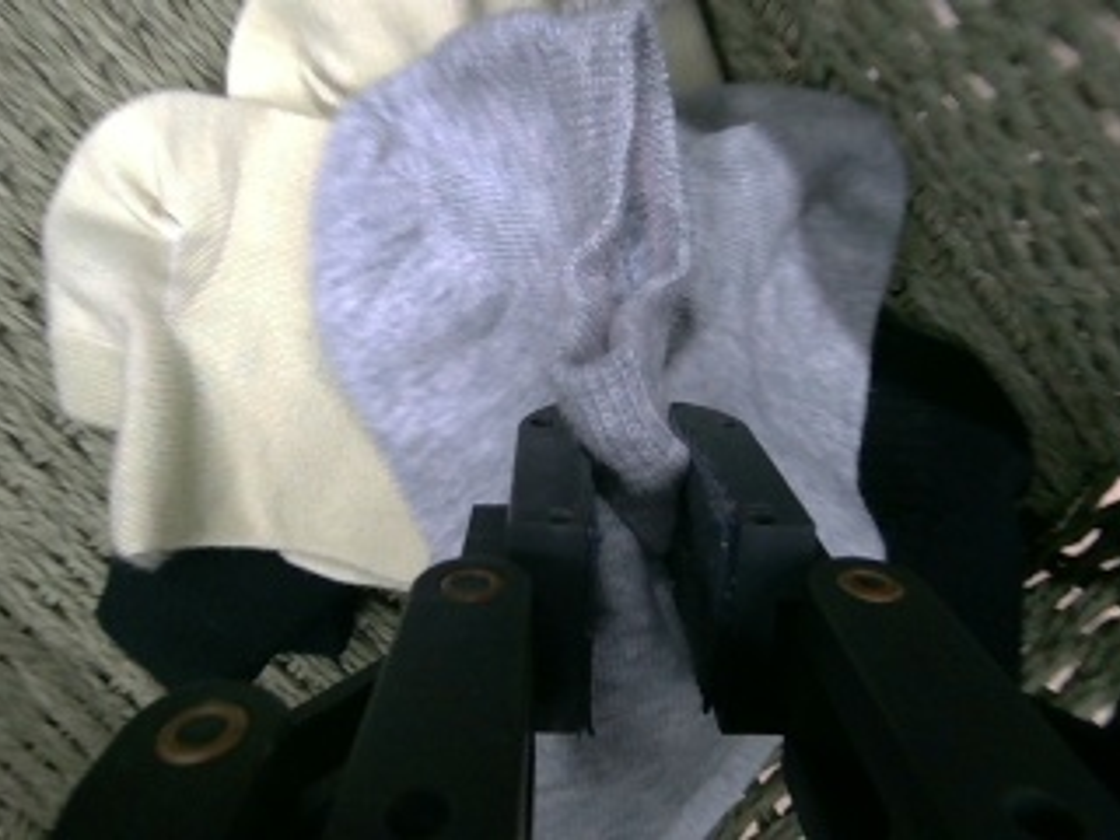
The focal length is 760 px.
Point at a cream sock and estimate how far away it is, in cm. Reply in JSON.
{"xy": [246, 463], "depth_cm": 13.5}
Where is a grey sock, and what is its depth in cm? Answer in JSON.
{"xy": [607, 260], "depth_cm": 9.5}
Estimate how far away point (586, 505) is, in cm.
8.0
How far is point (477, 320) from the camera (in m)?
0.109
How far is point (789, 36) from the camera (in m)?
0.150
